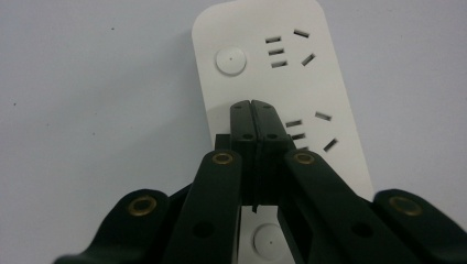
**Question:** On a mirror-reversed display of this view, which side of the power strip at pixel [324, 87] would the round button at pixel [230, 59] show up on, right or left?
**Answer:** right

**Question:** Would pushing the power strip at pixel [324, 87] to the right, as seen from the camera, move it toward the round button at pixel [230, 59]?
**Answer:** no

